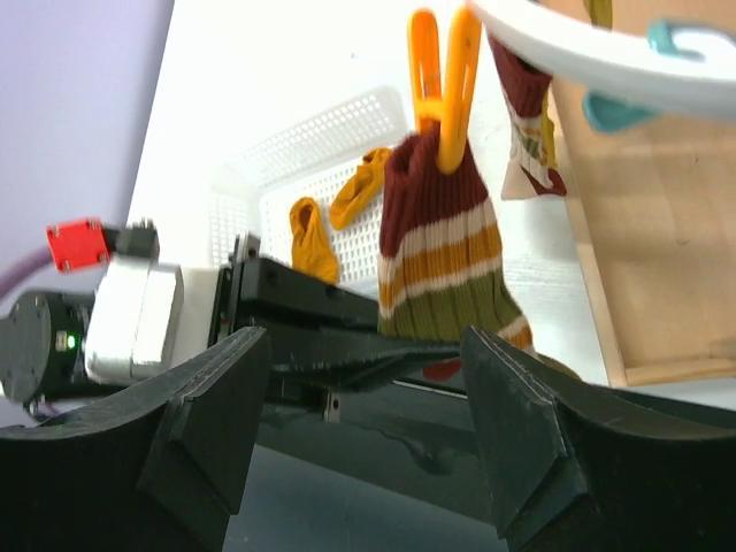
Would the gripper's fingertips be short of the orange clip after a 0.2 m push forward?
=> no
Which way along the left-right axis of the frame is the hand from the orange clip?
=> left
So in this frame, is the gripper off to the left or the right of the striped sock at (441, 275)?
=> left
